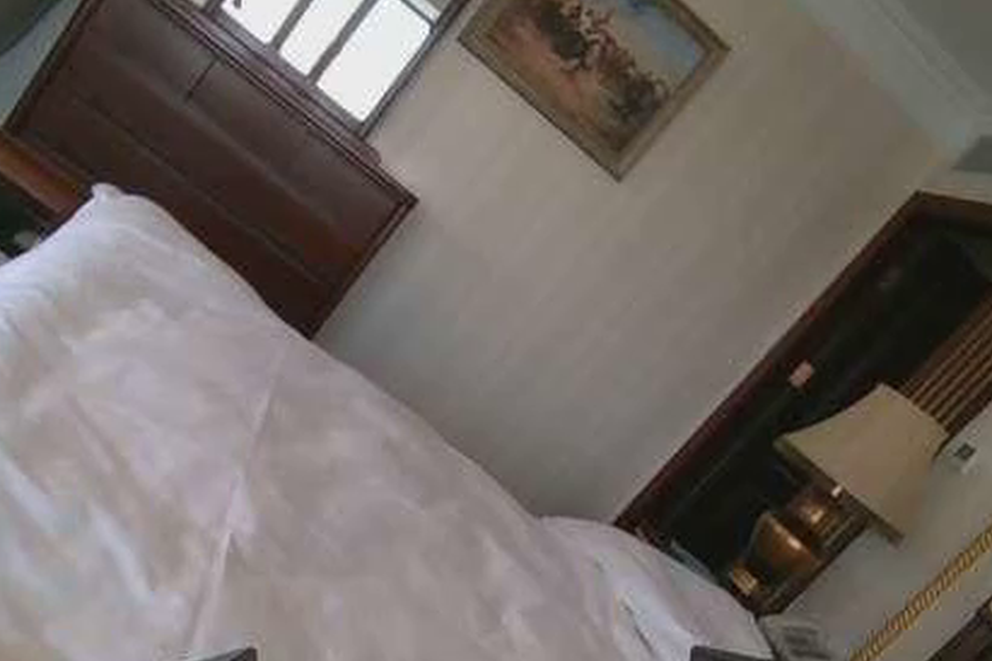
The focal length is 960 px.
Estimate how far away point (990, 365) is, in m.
2.754
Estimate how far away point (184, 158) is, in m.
2.919
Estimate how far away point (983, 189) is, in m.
3.303
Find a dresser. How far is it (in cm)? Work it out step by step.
Pixel: (148, 100)
Endpoints: (61, 40), (371, 254)
Apparent size = √((371 − 61)² + (254 − 40)²) = 377 px
Real size ≈ 110.4 cm
Depth = focal length × real size ÷ apparent size = 960 × 110.4 ÷ 377 = 281.1 cm
